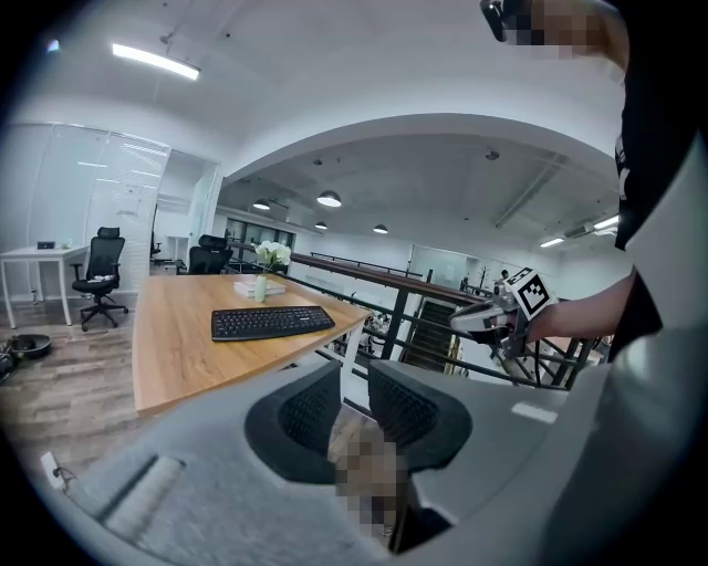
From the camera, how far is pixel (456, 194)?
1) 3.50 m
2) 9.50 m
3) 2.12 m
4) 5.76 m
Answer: 1) 3.50 m
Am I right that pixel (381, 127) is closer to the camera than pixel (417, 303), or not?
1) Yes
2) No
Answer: 1) Yes
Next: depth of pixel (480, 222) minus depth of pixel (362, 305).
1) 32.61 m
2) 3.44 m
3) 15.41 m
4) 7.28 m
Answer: 2) 3.44 m
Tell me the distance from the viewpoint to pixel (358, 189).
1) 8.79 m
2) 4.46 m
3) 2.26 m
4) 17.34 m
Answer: 2) 4.46 m
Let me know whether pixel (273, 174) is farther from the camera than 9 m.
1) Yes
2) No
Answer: 2) No
